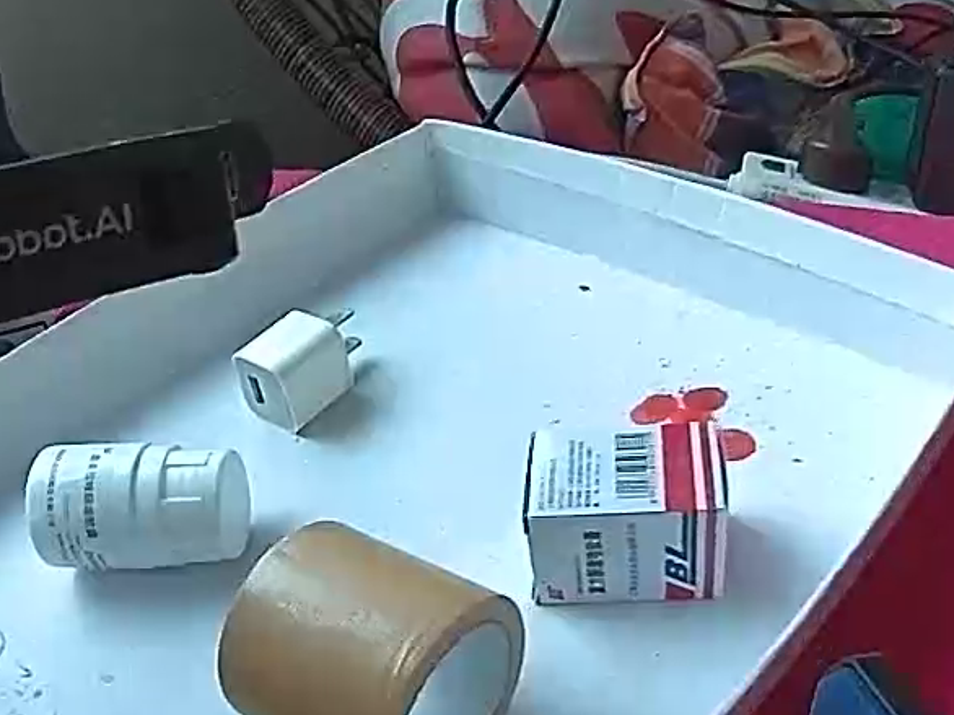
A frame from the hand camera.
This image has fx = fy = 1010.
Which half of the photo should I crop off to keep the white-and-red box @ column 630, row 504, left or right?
left
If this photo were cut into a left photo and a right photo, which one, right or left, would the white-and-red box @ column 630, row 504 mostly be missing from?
left
